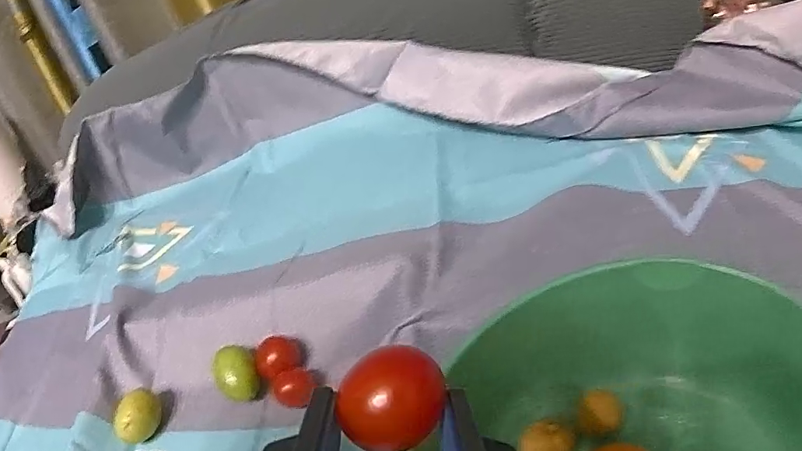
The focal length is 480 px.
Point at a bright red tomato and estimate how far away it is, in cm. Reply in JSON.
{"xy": [390, 400], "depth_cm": 10.5}
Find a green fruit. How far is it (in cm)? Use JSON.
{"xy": [139, 414], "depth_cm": 31.4}
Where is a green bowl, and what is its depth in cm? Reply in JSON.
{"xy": [761, 418], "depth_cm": 18.4}
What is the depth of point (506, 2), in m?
0.495
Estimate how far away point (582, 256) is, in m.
0.308
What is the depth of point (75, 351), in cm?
43.5
